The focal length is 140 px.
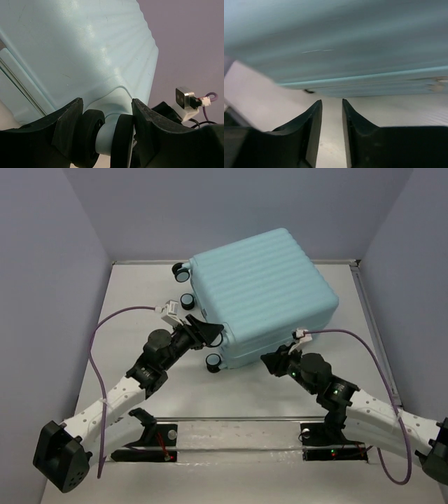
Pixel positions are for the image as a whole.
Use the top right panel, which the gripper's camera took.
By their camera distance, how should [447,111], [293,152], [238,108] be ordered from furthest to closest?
[238,108]
[447,111]
[293,152]

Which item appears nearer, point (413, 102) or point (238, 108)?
point (413, 102)

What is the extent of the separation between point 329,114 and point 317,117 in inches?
7.92

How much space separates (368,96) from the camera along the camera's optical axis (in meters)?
0.285

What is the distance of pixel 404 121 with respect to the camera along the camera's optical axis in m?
0.239

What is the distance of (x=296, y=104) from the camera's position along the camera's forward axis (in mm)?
363

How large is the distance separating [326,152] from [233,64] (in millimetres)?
618

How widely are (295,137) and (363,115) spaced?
23.4 cm

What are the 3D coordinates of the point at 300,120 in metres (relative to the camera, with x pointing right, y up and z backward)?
(-0.023, -0.024, -0.089)

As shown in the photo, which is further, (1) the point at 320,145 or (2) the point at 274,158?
(1) the point at 320,145

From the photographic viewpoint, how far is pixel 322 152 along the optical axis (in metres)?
0.282

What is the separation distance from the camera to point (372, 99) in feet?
0.915

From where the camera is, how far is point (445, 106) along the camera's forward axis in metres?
0.219

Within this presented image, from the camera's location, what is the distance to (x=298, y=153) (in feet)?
0.197

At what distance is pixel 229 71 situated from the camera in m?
0.621

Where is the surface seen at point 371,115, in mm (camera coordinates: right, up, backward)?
(69, -62, -268)

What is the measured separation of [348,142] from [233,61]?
2.442 feet
